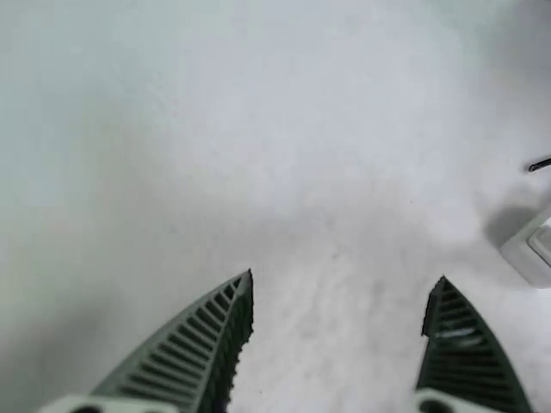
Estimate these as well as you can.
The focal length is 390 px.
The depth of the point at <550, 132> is 244 mm.
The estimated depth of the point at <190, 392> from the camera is 83 mm.
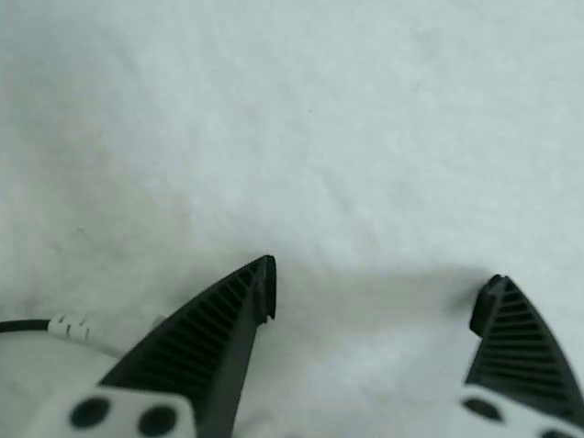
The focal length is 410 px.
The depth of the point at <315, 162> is 120 mm.
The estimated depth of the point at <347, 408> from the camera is 132 mm.
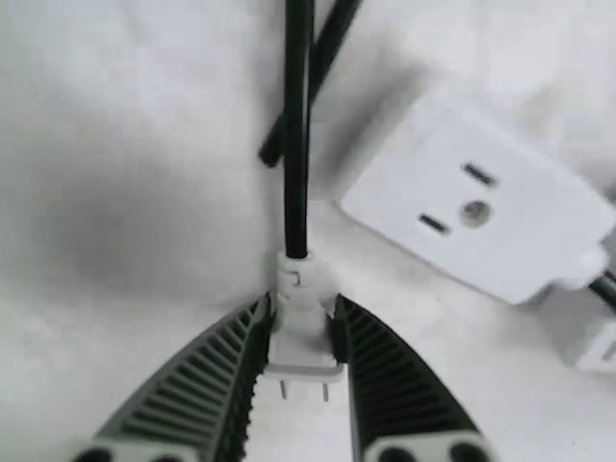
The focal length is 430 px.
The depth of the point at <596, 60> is 93 mm.
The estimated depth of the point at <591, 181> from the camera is 110 mm.
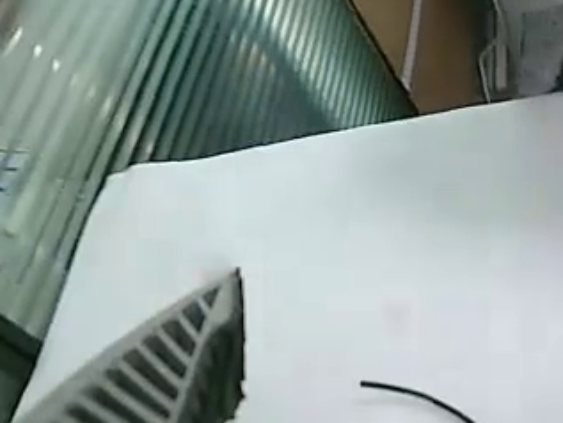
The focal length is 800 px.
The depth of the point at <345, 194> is 591 mm.
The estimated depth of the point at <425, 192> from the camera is 547 mm.
